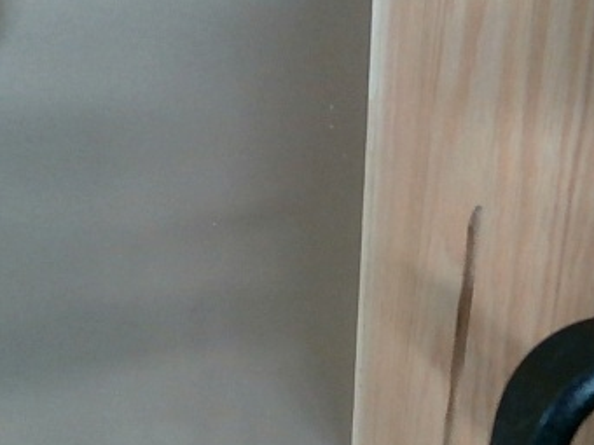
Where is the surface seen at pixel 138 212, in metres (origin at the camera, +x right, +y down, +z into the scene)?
(-0.080, -0.005, 0.352)

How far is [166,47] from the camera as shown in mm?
330

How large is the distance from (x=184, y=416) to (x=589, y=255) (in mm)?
293

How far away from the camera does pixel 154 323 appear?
373 mm

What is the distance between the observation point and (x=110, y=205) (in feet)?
1.146

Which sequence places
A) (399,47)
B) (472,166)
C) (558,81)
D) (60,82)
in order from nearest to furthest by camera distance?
1. (558,81)
2. (472,166)
3. (399,47)
4. (60,82)

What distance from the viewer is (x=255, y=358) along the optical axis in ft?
1.273

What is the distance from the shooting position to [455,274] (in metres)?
0.242

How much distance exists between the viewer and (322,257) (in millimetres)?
374

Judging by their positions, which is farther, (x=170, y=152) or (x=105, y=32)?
(x=170, y=152)

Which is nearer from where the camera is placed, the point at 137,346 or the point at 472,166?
the point at 472,166

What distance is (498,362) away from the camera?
0.681 ft

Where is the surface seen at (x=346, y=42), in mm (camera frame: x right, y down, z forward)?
(25, -88, 340)

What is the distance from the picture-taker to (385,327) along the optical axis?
341 millimetres

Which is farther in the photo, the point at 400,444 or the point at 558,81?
the point at 400,444

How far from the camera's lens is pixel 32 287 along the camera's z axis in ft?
1.172

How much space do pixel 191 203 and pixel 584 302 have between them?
9.18 inches

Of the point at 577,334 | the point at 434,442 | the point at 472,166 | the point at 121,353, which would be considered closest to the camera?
the point at 577,334

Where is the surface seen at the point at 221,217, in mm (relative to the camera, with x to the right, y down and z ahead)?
(-39, -2, 359)

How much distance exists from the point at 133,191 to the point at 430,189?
0.158 metres

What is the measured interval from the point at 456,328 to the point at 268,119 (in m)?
0.156

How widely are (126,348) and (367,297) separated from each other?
136mm

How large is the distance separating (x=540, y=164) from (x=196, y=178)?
8.17 inches
